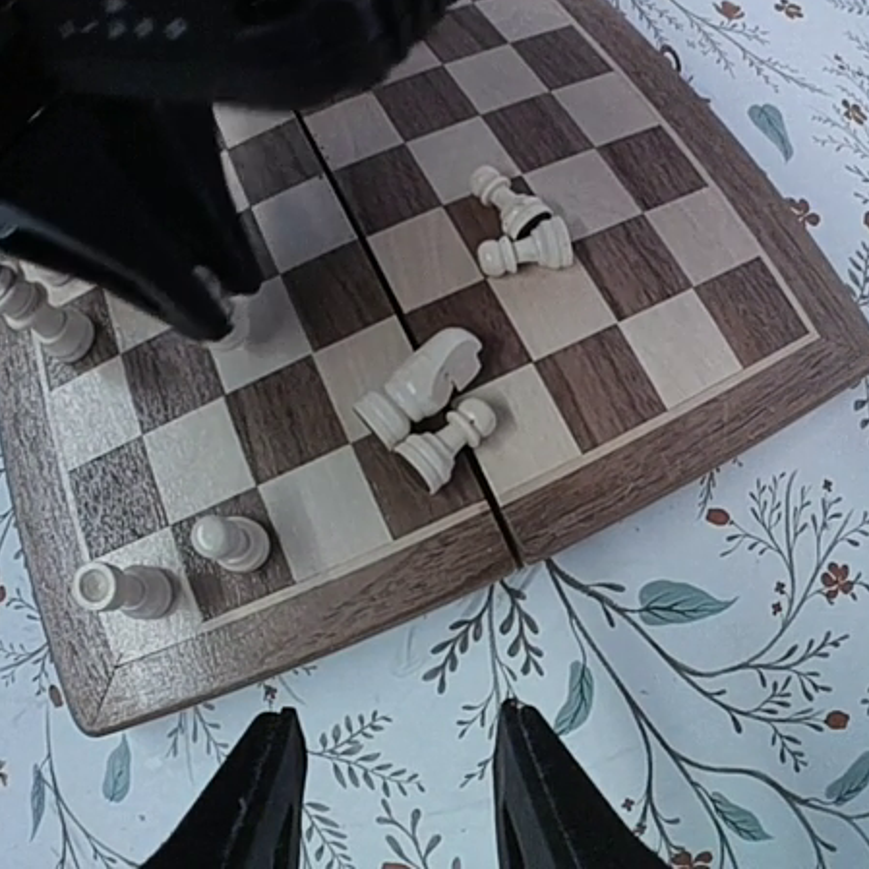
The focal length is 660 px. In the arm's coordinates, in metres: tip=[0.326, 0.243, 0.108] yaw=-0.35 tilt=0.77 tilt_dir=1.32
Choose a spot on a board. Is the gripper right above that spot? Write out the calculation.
Board: at (699, 326)
Where the gripper would land: (426, 678)
Error right in the picture ~ 0.090 m
Error up in the picture ~ 0.099 m
Picture right, in the arm's axes = (cos(yaw), sin(yaw)) = (cos(-0.35), sin(-0.35)) = (0.939, -0.343)
Picture up, in the arm's axes = (-sin(yaw), cos(yaw)) = (0.343, 0.939)
Move = error right * picture right + error up * picture up = 0.090 * (0.939, -0.343) + 0.099 * (0.343, 0.939) = (0.118, 0.062) m
Goal = tip + move = (0.326, 0.243) + (0.118, 0.062) = (0.444, 0.305) m
Distance to move = sqrt(0.118**2 + 0.062**2) = 0.133 m
Lined up (within 0.02 m)? 0.133 >= 0.02, so no
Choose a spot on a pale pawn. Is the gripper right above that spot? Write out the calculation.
Pale pawn: at (548, 244)
Where the gripper would land: (426, 678)
Error right in the picture ~ 0.043 m
Error up in the picture ~ 0.121 m
Picture right, in the arm's axes = (cos(yaw), sin(yaw)) = (cos(-0.35), sin(-0.35)) = (0.939, -0.343)
Picture up, in the arm's axes = (-sin(yaw), cos(yaw)) = (0.343, 0.939)
Move = error right * picture right + error up * picture up = 0.043 * (0.939, -0.343) + 0.121 * (0.343, 0.939) = (0.082, 0.099) m
Goal = tip + move = (0.326, 0.243) + (0.082, 0.099) = (0.408, 0.342) m
Distance to move = sqrt(0.082**2 + 0.099**2) = 0.129 m
Lined up (within 0.02 m)? 0.129 >= 0.02, so no
